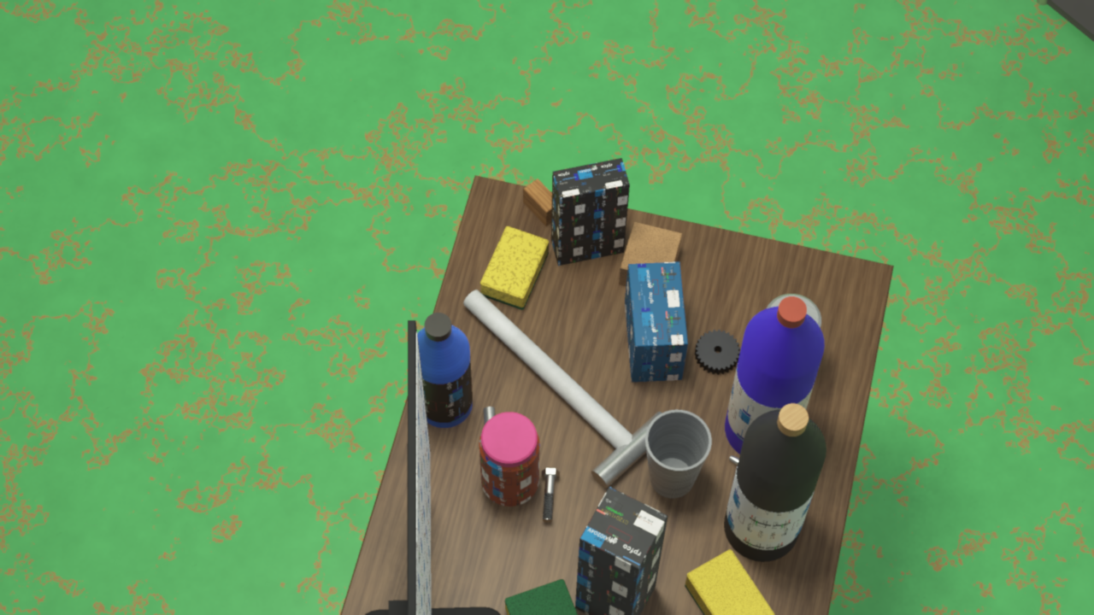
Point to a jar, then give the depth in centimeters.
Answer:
(509, 459), 218.4 centimeters

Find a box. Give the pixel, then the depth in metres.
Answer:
(589, 211), 2.340 metres

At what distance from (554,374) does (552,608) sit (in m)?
0.292

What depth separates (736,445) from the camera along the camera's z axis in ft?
7.607

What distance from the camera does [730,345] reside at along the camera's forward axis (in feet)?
7.805

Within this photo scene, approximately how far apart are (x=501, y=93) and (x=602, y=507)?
4.693 feet

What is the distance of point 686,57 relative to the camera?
11.143ft

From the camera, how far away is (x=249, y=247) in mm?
3218

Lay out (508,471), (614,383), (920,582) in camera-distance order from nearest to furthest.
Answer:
(508,471) < (614,383) < (920,582)

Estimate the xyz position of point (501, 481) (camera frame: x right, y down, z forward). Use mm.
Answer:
(-52, 197, 2226)

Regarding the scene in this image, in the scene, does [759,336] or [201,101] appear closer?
[759,336]

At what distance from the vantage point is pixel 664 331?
229.3 cm

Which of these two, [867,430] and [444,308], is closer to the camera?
[444,308]

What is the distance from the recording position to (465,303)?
94.50 inches

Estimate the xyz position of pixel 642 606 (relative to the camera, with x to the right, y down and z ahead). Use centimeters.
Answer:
(10.7, 33.8, 221.9)

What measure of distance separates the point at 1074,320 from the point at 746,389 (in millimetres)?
1169

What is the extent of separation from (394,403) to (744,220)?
0.657 m

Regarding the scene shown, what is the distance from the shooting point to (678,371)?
235.1 centimetres

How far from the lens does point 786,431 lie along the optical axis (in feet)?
6.605
